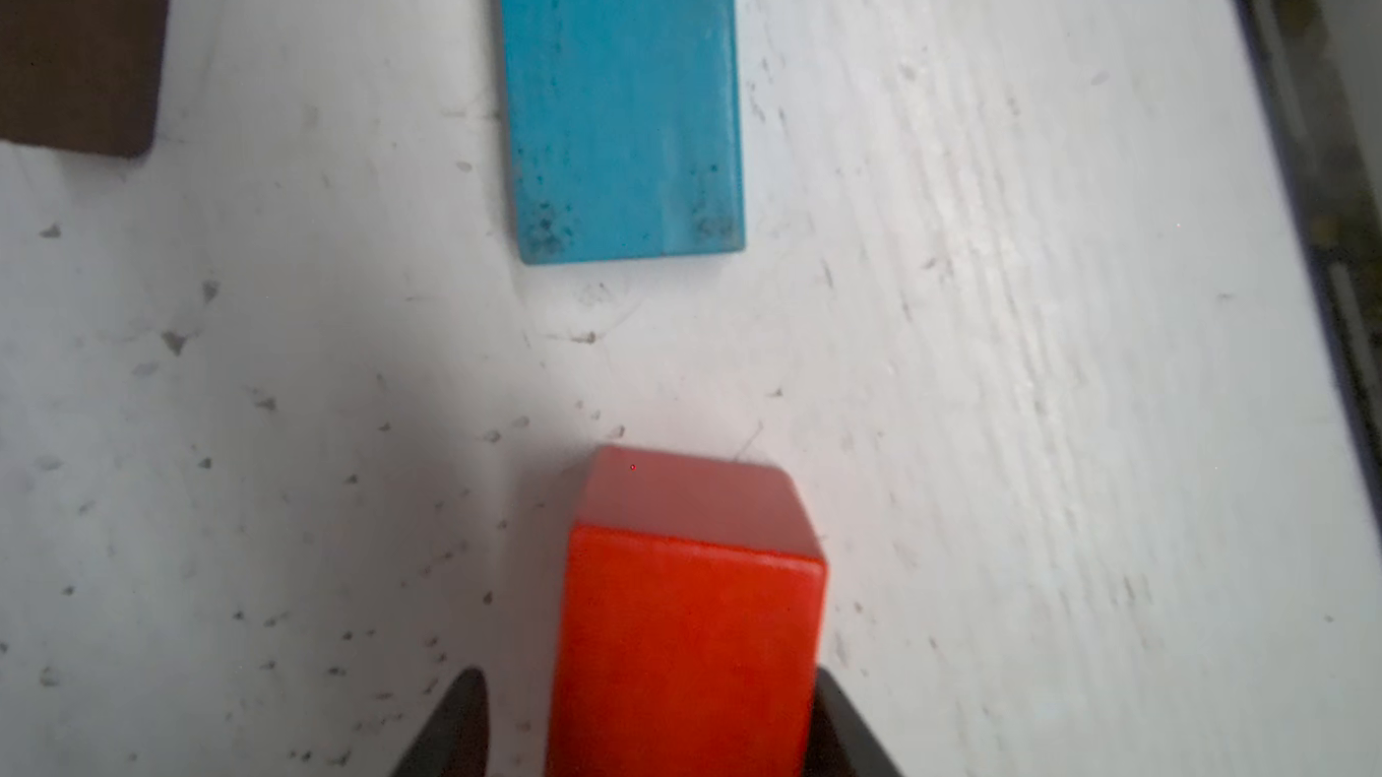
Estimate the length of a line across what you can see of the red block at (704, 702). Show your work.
Real size ≈ 2.9 cm
Endpoints: (554, 686), (807, 714)
Size in the image = √((807 - 554)² + (714 - 686)²) = 255 px
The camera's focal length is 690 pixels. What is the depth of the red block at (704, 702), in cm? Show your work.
Distance from the camera = focal length · real size / size in the image = 690 · 2.9 / 255 = 7.8 cm
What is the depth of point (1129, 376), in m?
0.10
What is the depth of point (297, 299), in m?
0.11
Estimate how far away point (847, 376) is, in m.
0.10
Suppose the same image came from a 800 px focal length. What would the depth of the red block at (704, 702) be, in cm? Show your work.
Distance from the camera = focal length · real size / size in the image = 800 · 2.9 / 255 = 9.1 cm
